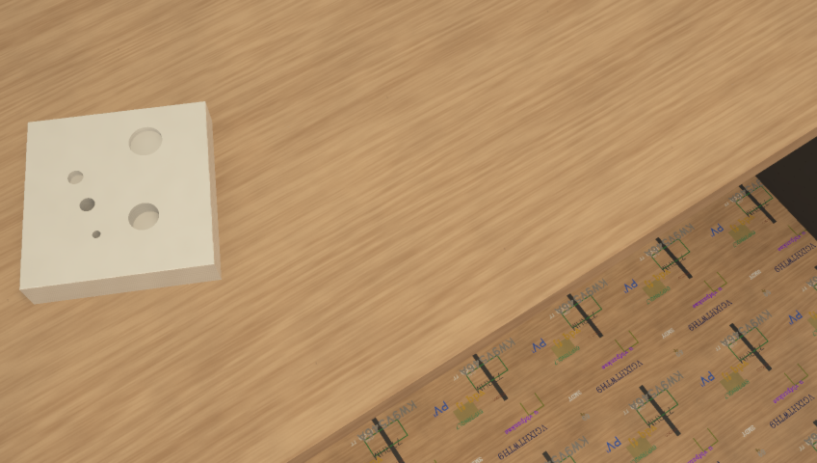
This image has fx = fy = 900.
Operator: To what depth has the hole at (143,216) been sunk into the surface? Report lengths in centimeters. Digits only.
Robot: 1.3
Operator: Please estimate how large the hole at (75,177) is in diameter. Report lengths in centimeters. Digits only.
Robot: 1.1
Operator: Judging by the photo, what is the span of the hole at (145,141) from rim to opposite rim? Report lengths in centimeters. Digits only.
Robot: 2.4
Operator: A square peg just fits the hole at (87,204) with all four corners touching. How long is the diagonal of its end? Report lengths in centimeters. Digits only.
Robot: 1.1
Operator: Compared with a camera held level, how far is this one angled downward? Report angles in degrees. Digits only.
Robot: 63
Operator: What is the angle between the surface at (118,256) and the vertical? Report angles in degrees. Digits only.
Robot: 90
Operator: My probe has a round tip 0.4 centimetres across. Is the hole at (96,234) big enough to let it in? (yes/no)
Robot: yes
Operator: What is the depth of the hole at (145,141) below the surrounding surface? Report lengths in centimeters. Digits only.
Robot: 0.6
